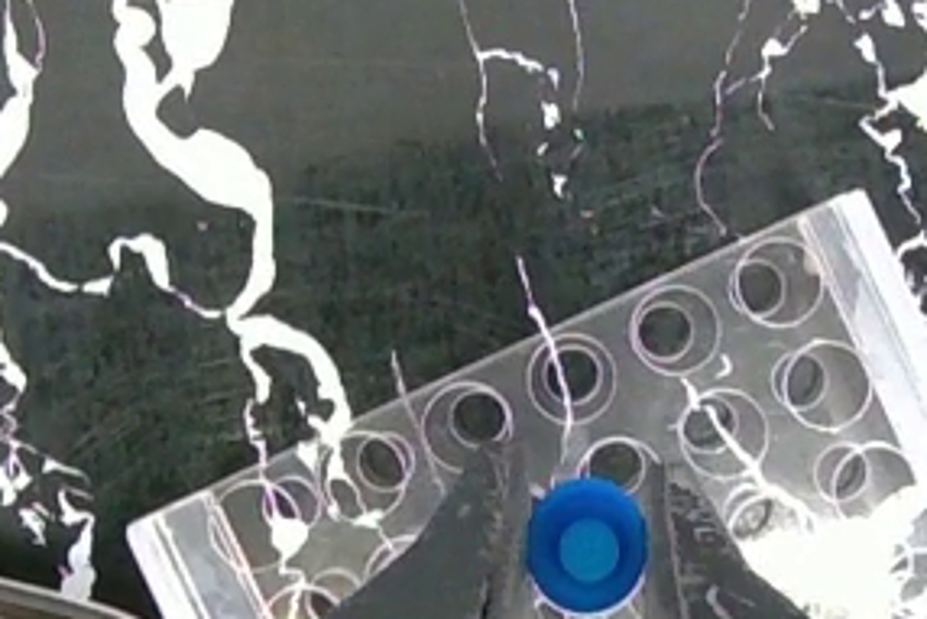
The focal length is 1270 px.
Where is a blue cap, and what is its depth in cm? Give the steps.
Location: (588, 536)
Endpoints: (586, 481), (586, 614)
Size in pixels = 614 − 481 = 133 px
Physical size ≈ 1.4 cm
Depth = focal length × physical size / size in pixels = 1270 × 1.4 / 133 = 13.4 cm
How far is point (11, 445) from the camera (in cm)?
23.6
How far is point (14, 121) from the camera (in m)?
0.24
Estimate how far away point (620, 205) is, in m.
0.24
